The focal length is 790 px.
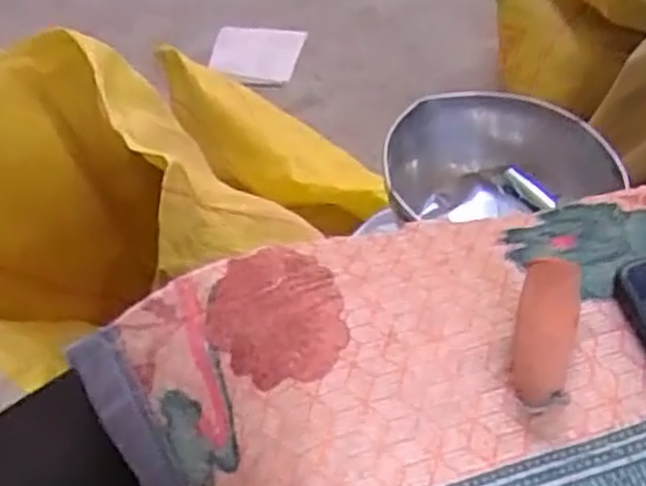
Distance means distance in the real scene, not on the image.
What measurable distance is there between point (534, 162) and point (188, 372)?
0.843ft

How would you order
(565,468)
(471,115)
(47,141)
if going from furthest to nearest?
(47,141), (471,115), (565,468)

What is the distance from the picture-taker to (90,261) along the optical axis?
2.504ft

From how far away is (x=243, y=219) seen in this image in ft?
1.99

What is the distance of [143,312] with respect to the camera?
0.38 m

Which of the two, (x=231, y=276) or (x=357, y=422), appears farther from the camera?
(x=231, y=276)

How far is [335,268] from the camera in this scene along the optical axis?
0.37m

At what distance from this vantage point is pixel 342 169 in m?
0.88

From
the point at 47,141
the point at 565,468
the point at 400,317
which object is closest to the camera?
the point at 565,468

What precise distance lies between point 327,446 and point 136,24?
0.99m

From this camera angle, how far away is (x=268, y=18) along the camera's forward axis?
1248 millimetres

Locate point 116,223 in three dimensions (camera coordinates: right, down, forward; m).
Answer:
(-0.188, -0.016, 0.762)

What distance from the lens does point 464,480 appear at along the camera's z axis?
0.28m

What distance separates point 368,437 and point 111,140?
0.48 meters

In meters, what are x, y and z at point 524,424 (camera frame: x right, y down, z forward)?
(0.078, 0.071, 0.296)

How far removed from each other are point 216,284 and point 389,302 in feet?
0.28

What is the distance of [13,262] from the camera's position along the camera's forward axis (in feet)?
2.34

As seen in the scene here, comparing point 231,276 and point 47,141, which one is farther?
point 47,141

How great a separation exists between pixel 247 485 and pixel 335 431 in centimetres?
4.5

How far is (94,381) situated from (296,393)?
0.368 feet

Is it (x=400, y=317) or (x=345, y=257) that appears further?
(x=345, y=257)

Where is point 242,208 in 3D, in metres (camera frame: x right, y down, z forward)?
(-0.059, -0.025, 0.611)

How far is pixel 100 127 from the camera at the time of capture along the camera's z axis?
0.69 meters
